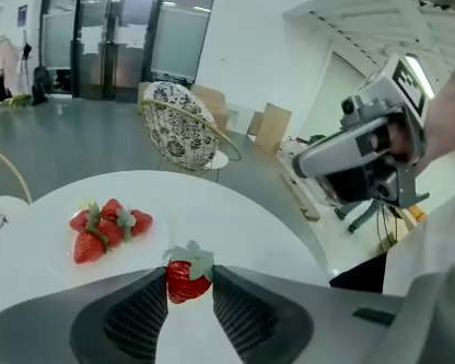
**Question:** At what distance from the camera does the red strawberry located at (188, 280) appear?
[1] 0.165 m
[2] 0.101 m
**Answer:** 2

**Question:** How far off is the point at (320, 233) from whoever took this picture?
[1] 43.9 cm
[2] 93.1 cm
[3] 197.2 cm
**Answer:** 3

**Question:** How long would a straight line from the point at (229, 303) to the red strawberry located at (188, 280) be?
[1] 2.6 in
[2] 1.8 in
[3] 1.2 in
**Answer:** 3

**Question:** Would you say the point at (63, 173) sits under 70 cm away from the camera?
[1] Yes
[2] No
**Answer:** 2

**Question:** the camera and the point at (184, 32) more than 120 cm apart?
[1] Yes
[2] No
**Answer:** 1

